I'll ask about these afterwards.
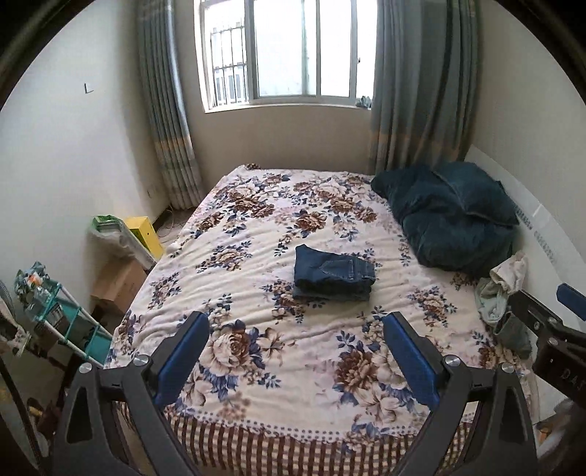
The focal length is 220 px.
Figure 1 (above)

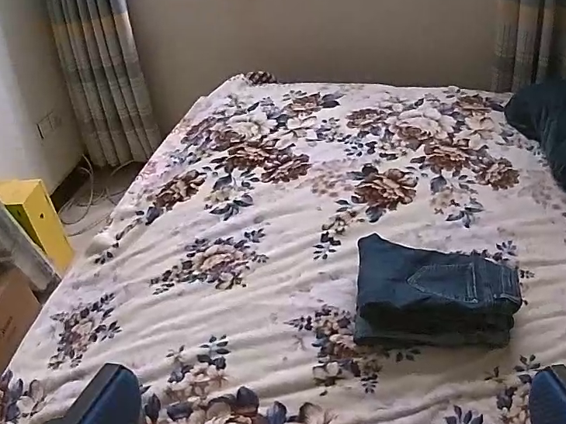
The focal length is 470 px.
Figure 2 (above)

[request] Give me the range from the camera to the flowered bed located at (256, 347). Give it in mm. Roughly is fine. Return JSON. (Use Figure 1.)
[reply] {"result_mm": 650}
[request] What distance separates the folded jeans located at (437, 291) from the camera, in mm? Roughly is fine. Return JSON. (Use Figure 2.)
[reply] {"result_mm": 773}
